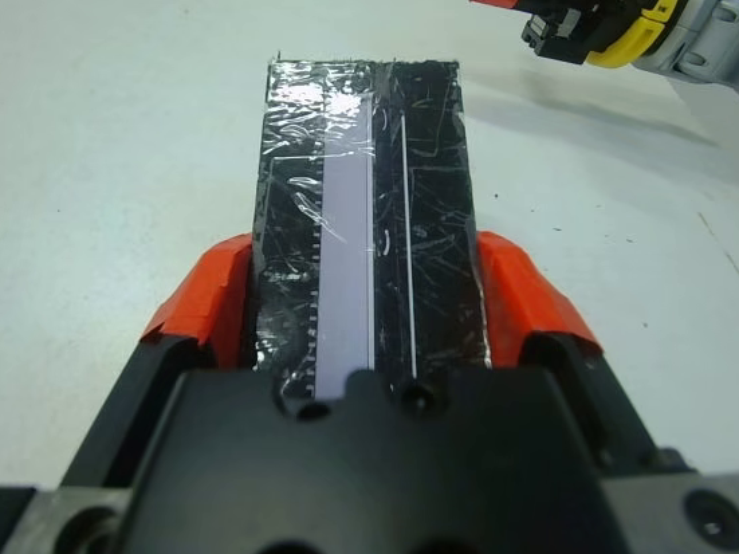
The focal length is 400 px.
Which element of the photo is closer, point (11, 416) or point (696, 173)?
point (11, 416)

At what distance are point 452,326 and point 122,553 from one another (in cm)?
8.0

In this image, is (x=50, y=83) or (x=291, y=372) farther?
(x=50, y=83)

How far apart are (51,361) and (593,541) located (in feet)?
0.458

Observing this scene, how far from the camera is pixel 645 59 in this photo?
0.244 m

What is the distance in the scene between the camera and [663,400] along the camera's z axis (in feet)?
0.486

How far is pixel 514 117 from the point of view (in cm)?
27.4

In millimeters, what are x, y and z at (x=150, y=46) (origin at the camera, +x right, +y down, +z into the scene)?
(-132, -140, 243)

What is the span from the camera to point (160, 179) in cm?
17.5

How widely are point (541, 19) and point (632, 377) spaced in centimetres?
21.6

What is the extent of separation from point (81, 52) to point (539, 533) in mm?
300

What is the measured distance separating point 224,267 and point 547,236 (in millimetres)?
160

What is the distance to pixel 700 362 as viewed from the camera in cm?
16.4

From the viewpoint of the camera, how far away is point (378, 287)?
0.108 meters

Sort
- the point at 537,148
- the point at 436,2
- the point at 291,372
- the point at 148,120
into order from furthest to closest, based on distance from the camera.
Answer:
the point at 436,2 → the point at 537,148 → the point at 148,120 → the point at 291,372

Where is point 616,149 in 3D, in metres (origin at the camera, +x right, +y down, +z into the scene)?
(0.165, -0.085, 0.271)

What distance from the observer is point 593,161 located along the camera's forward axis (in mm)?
256

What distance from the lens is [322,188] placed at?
0.119 meters

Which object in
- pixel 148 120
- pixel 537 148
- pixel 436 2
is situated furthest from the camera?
pixel 436 2

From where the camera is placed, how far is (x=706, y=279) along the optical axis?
0.653 feet

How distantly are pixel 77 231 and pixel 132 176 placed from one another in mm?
36

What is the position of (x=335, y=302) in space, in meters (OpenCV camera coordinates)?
(-0.009, 0.007, 0.106)

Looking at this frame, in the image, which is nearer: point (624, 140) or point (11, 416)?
point (11, 416)
